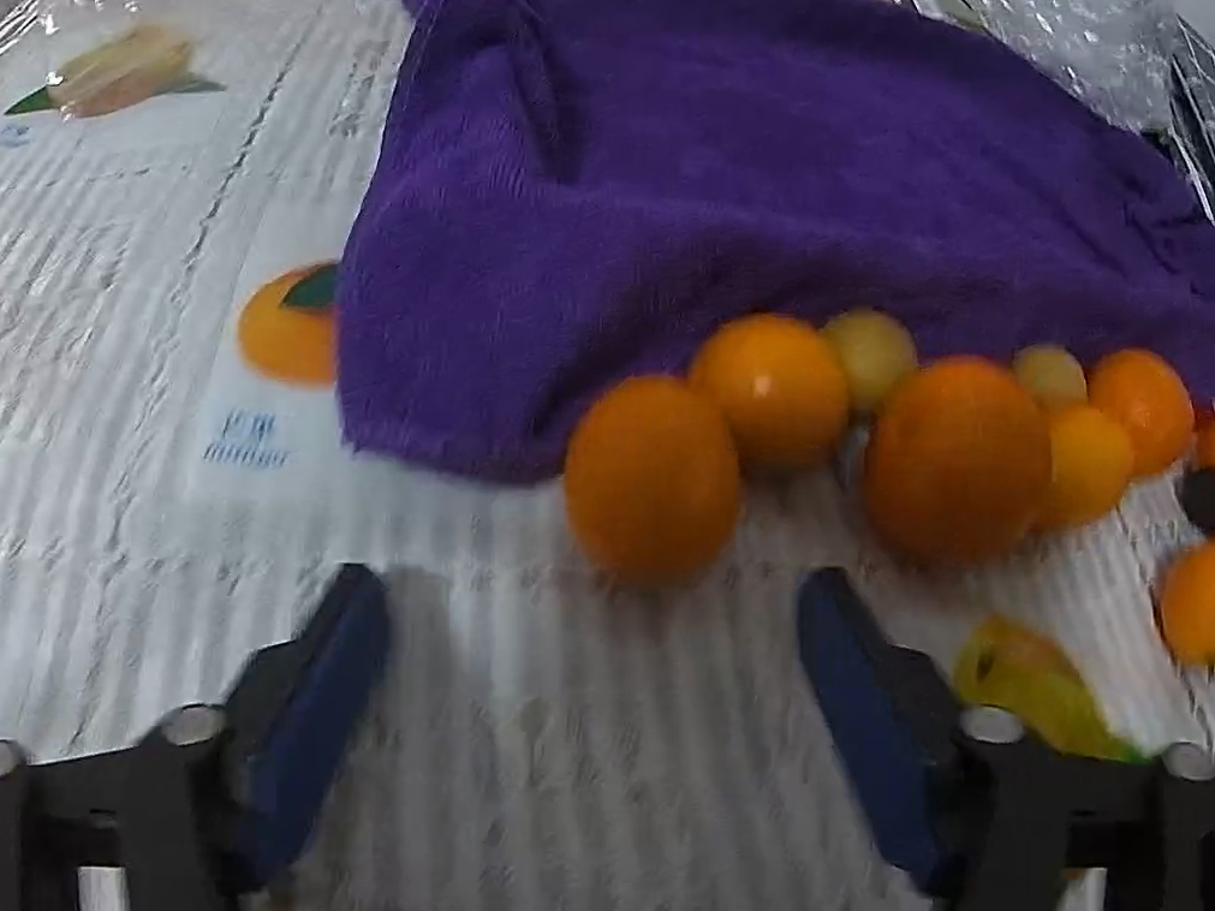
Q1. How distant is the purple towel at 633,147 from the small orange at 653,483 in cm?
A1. 14.0cm

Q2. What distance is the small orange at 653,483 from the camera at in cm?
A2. 11.9cm

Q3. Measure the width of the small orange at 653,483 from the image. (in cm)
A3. 3.0cm

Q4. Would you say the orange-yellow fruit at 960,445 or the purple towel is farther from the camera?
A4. the purple towel

